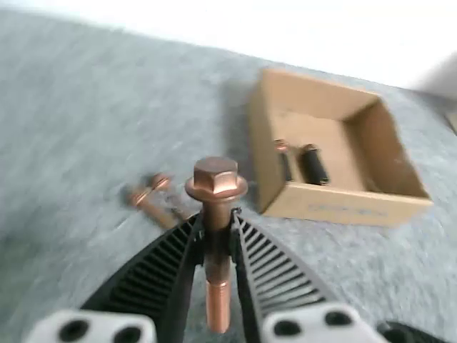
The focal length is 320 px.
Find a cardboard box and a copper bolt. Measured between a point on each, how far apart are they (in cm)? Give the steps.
Cardboard box: at (348, 128), depth: about 41.7 cm
Copper bolt: at (216, 185), depth: about 10.8 cm
Difference across the image: about 16.9 cm
Depth difference = 41.7 - 10.8 = 30.9 cm
Distance = sqrt(difference across the image^2 + depth difference^2) = sqrt(16.9^2 + 30.9^2) = 35.2 cm
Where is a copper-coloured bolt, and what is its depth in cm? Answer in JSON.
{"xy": [138, 196], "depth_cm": 25.4}
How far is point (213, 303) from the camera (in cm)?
13.4
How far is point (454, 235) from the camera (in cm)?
36.1
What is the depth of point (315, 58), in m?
0.479
